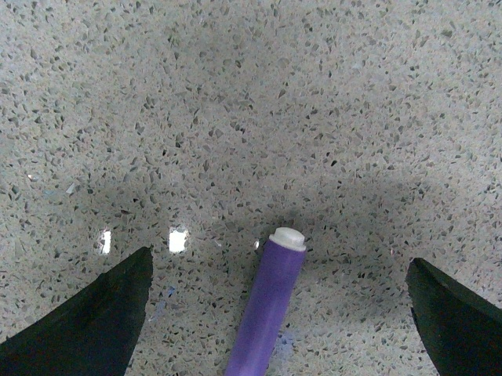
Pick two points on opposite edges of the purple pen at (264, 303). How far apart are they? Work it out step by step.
True span ≈ 1.4 cm
Opposite edges: (250, 299), (286, 310)
Span in pixels = √((286 - 250)² + (310 - 299)²) = 38 px
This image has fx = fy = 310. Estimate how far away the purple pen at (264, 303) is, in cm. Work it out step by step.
Distance = focal length · true span / span in pixels = 310 · 1.4 / 38 = 11.4 cm
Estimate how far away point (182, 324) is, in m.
0.122
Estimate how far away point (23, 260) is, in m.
0.114
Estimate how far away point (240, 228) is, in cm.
12.3
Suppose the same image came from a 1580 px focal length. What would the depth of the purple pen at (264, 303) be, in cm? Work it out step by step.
Distance = focal length · true span / span in pixels = 1580 · 1.4 / 38 = 58.2 cm
